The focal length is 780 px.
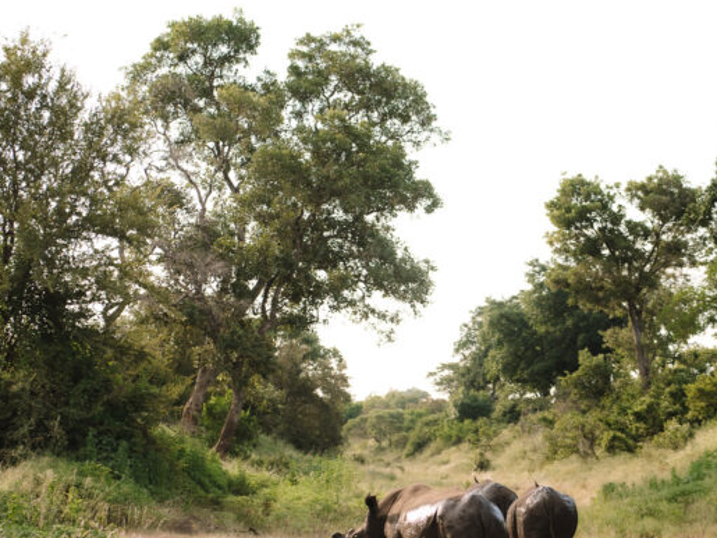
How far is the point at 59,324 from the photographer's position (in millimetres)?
20026

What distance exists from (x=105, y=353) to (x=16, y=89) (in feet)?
22.4

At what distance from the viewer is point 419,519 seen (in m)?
9.69

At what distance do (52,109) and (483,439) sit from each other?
35.4m

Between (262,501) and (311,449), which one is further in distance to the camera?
(311,449)

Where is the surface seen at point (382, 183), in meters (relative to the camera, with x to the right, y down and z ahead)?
(0.86, -2.91, 27.37)

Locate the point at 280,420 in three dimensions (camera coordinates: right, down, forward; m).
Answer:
(-4.02, 7.88, 40.20)

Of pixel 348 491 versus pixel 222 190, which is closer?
pixel 348 491

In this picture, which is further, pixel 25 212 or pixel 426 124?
pixel 426 124

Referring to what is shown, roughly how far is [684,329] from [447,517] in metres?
23.6

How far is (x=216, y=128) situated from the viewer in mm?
28795

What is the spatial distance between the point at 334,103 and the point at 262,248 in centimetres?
699

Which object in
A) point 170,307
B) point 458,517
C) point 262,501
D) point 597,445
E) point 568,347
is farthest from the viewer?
point 568,347

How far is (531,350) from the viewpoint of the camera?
2245 inches

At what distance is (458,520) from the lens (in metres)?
9.10

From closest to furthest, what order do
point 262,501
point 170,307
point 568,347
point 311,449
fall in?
point 262,501
point 170,307
point 311,449
point 568,347

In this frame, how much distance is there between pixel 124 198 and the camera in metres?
20.6

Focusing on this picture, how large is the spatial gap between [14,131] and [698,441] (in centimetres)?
2502

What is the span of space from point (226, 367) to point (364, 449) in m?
37.0

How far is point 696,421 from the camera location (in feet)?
105

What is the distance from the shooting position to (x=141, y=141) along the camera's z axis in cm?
2208

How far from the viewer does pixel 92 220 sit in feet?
66.1

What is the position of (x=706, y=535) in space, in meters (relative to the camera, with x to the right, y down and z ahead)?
(7.90, 6.04, 16.77)
